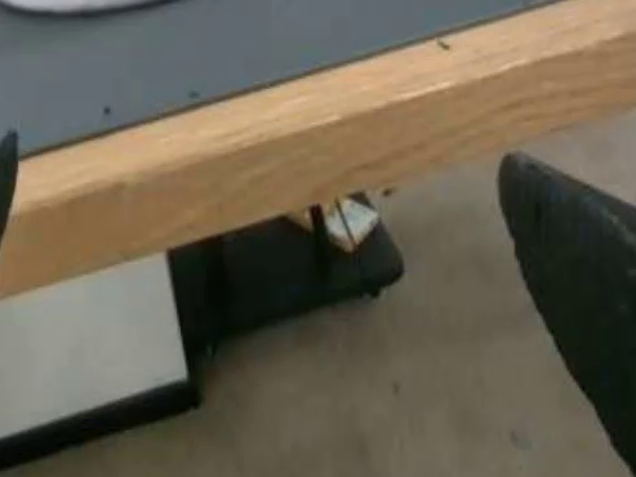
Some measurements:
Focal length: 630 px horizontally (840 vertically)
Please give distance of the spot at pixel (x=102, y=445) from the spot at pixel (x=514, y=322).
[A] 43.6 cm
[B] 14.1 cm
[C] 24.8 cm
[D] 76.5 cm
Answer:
[D]
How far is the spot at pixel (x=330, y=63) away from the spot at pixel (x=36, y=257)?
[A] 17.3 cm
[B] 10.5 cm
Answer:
[B]
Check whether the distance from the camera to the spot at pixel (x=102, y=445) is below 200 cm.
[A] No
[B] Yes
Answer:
[B]
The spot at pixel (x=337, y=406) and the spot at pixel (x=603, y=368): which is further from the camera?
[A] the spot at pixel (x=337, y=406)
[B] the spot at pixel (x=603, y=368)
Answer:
[A]
